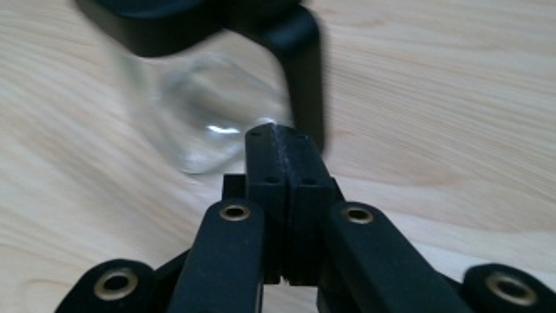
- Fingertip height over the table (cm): 4.6
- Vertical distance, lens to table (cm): 13.7
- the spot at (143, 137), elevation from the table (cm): 0.0
